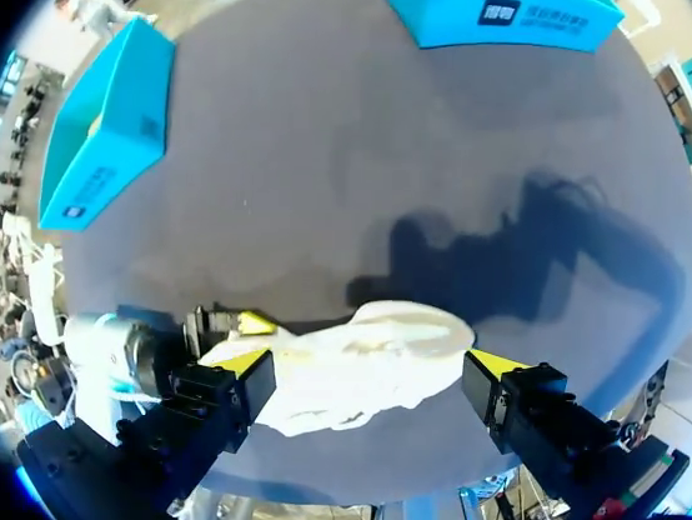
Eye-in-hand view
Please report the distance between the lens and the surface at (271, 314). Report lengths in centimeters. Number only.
30.1

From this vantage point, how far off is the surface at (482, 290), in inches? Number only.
10.3

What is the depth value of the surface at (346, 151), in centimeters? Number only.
27.8

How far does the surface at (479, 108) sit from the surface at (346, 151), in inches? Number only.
6.8

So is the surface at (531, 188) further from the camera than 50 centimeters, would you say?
no

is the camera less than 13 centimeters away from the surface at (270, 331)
no

